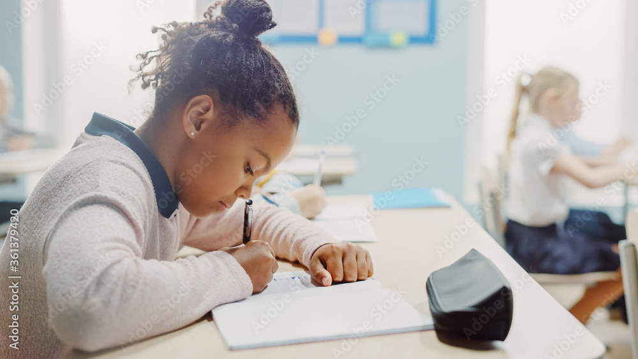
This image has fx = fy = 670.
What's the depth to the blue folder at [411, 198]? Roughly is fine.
1.47 meters
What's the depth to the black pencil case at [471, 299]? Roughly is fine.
0.75 meters
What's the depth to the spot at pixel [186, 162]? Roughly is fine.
0.94 meters
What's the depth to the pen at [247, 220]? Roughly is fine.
0.96 meters
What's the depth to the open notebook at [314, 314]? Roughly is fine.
0.81 meters
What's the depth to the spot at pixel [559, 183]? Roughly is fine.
2.00 meters
